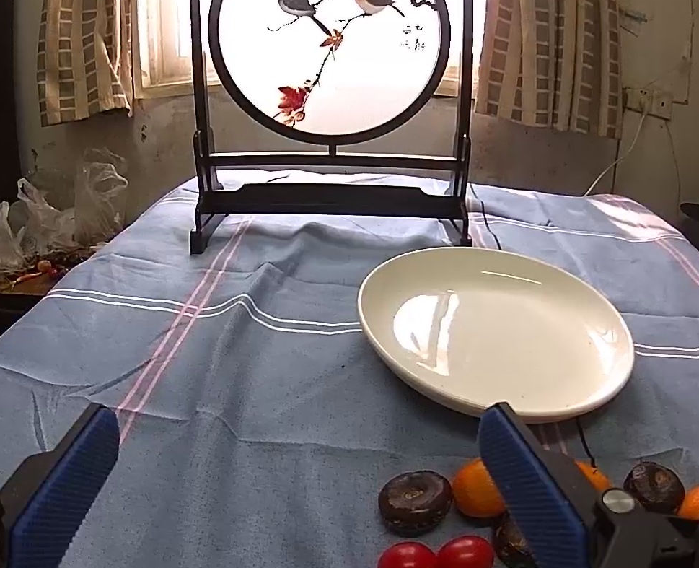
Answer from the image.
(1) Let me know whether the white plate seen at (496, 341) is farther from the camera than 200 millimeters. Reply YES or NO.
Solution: YES.
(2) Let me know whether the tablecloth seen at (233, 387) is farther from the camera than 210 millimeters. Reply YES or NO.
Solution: YES.
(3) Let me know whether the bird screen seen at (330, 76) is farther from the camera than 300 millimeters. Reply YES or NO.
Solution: YES.
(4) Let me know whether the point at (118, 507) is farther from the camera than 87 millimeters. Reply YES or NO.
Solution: YES.
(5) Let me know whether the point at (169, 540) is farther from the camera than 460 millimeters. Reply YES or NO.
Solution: NO.
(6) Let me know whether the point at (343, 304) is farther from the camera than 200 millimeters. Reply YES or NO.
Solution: YES.
